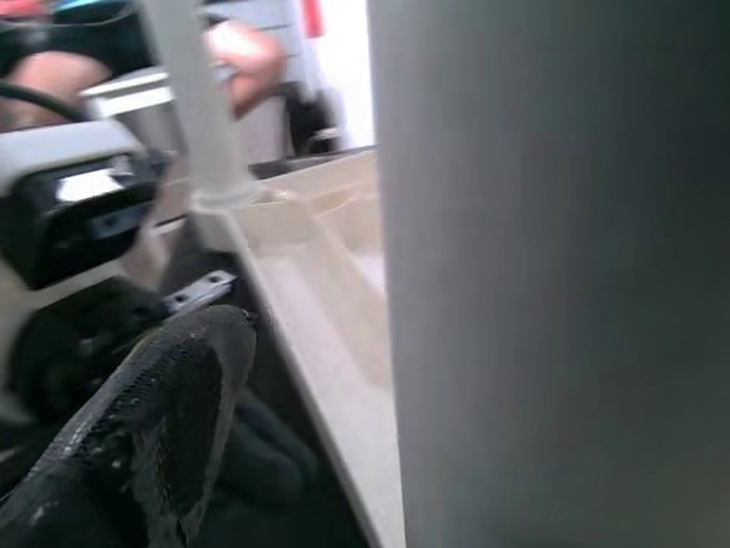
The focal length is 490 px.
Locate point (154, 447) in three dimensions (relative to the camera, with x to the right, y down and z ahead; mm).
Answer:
(-27, 22, 63)

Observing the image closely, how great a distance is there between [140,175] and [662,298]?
0.504ft

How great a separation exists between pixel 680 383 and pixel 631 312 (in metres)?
0.010

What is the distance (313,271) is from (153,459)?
277 millimetres

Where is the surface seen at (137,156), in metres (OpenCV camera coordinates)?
(-0.075, -0.039, 0.160)

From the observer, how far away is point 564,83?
42 millimetres

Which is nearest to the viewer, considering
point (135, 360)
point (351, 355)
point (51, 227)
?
point (135, 360)

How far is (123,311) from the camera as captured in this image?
181 mm

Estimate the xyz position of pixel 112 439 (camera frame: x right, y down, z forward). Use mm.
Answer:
(-31, 20, 60)

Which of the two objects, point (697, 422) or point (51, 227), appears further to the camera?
point (51, 227)

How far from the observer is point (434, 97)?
4.9 cm

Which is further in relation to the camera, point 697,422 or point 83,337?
point 83,337

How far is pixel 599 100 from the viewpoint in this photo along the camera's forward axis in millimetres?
42

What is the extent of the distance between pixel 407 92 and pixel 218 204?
0.366 metres

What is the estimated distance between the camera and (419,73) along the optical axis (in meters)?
0.050

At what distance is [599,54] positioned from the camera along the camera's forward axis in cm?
4.0

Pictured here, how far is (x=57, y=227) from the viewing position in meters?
0.143

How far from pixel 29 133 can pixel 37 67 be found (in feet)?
3.197

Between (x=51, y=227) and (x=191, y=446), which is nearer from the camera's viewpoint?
(x=191, y=446)

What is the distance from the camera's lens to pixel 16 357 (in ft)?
0.571

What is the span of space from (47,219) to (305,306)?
0.168 m

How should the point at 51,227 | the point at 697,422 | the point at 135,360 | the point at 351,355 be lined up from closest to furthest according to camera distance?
the point at 697,422 < the point at 135,360 < the point at 51,227 < the point at 351,355

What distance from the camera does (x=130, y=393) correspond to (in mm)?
67
